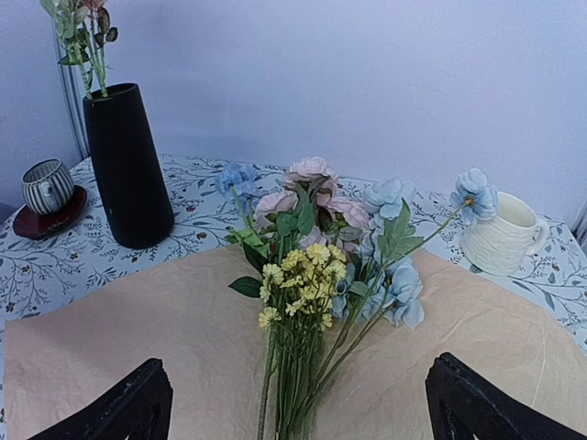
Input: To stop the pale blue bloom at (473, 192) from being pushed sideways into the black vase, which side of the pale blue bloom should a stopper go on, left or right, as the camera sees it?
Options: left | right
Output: left
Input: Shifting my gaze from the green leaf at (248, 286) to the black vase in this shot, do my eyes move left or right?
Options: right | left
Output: left
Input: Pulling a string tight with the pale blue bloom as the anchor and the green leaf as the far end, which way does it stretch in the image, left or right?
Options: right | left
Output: left
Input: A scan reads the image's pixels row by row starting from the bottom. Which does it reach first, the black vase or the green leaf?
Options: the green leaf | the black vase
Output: the green leaf
